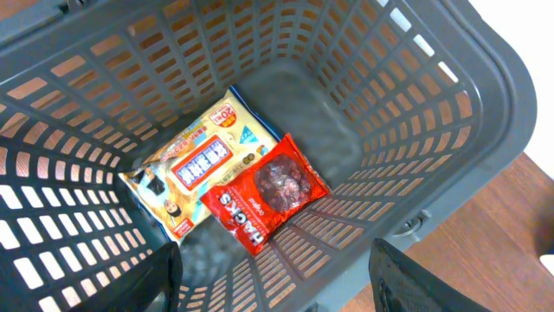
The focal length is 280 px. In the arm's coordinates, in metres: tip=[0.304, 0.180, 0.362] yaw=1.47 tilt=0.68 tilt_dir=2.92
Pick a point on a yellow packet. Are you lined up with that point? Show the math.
Yellow packet: pixel (203, 165)
Where the gripper would land if lowered straight down: (253, 227)
Gap right in the picture ≈ -0.075 m
Gap up in the picture ≈ 0.087 m
Picture right, in the arm's axes = (cos(yaw), sin(yaw)) = (cos(1.47), sin(1.47)) = (0.101, 0.995)
Picture up, in the arm's axes = (-sin(yaw), cos(yaw)) = (-0.995, 0.101)
Move = gap right * picture right + gap up * picture up = -0.075 * (0.101, 0.995) + 0.087 * (-0.995, 0.101) = (-0.094, -0.066) m
Goal = tip + move = (0.304, 0.180) + (-0.094, -0.066) = (0.210, 0.114) m
Distance to move = sqrt((-0.094)^2 + (-0.066)^2) = 0.115 m
Lined up (within 0.02 m)? 0.115 >= 0.02, so no
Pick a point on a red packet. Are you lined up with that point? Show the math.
Red packet: pixel (263, 195)
Where the gripper would land if lowered straight down: (253, 227)
Gap right in the picture ≈ 0.014 m
Gap up in the picture ≈ 0.045 m
Picture right, in the arm's axes = (cos(yaw), sin(yaw)) = (cos(1.47), sin(1.47)) = (0.101, 0.995)
Picture up, in the arm's axes = (-sin(yaw), cos(yaw)) = (-0.995, 0.101)
Move = gap right * picture right + gap up * picture up = 0.014 * (0.101, 0.995) + 0.045 * (-0.995, 0.101) = (-0.043, 0.018) m
Goal = tip + move = (0.304, 0.180) + (-0.043, 0.018) = (0.261, 0.198) m
Distance to move = sqrt((-0.043)^2 + 0.018^2) = 0.047 m
Lined up (within 0.02 m)? 0.047 >= 0.02, so no
